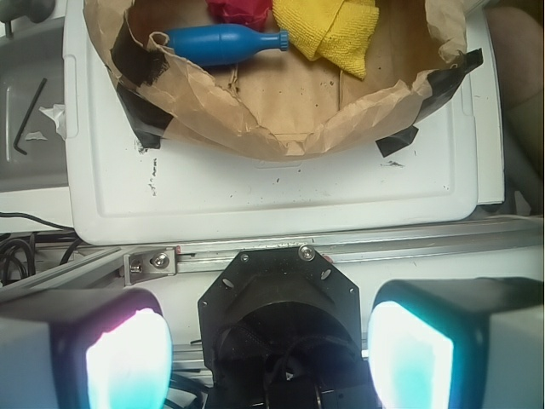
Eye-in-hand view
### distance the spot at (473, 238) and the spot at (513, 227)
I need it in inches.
2.0 in

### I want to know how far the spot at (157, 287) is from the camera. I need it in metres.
0.292 m

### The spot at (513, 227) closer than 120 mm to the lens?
no

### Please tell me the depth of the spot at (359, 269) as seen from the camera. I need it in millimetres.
289 mm

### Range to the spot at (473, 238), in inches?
11.3 in

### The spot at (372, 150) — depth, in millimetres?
287 mm

